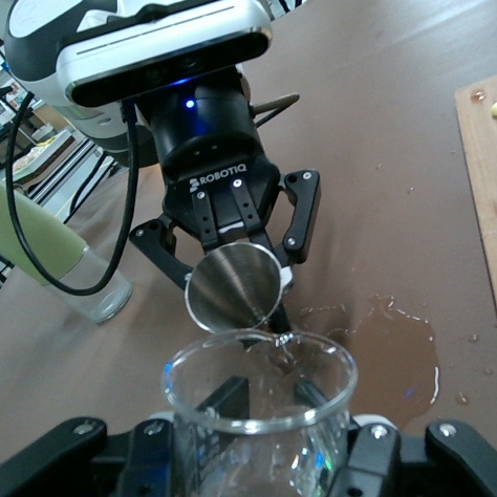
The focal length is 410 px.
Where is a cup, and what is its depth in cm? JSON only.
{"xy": [260, 400], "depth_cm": 14.7}
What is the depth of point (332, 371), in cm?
14.2
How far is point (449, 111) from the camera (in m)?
0.466
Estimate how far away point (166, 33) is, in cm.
23.8
